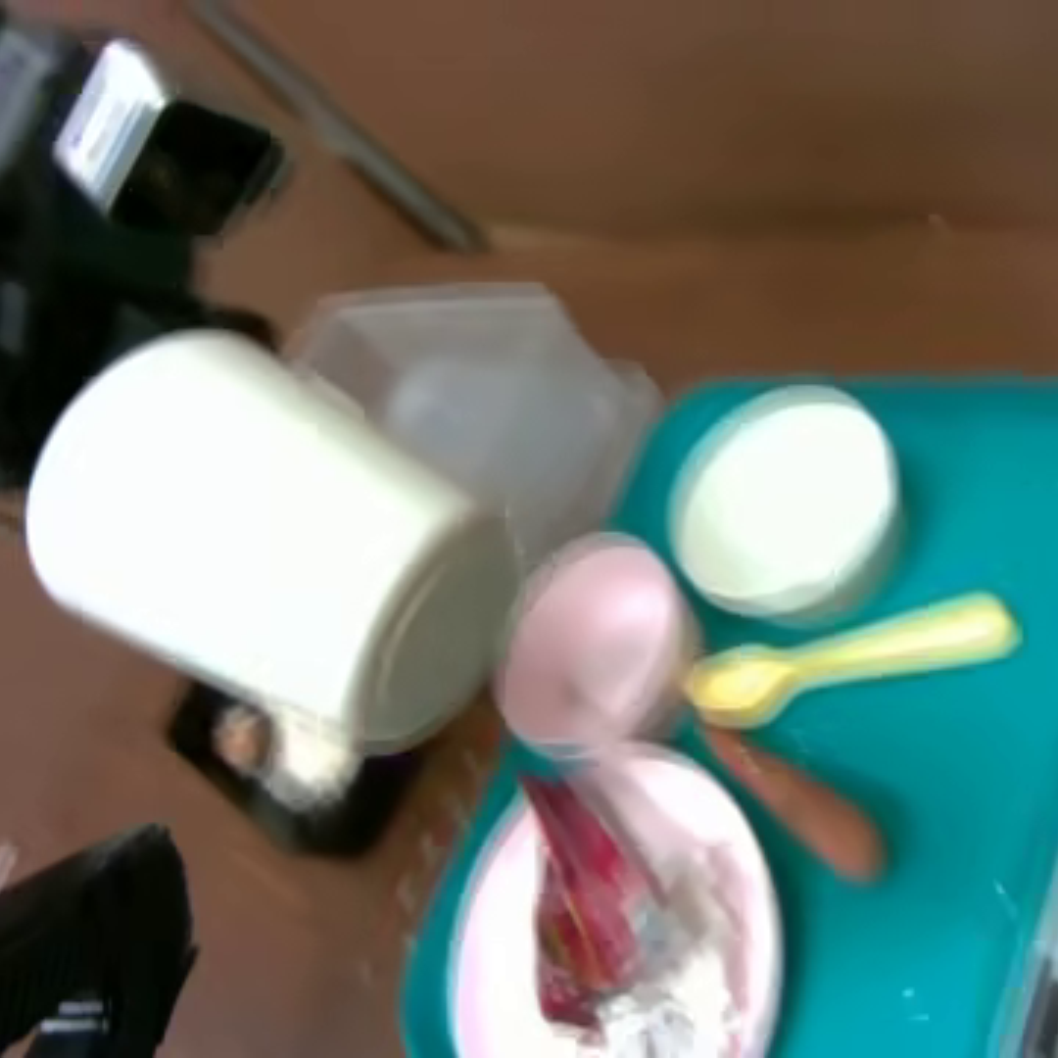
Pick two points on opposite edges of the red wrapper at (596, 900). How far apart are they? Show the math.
Real size: about 5.5 cm
Opposite edges: (537, 905), (660, 895)
Apparent size = sqrt((660 - 537)^2 + (905 - 895)^2) = 123 px
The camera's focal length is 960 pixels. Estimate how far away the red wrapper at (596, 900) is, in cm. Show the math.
Distance from the camera = focal length * real size / apparent size = 960 * 5.5 / 123 = 42.9 cm
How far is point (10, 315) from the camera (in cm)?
24.5
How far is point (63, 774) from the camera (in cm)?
87.5
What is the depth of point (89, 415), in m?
0.184
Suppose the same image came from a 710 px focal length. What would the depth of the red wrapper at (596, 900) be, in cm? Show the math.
Distance from the camera = focal length * real size / apparent size = 710 * 5.5 / 123 = 31.7 cm
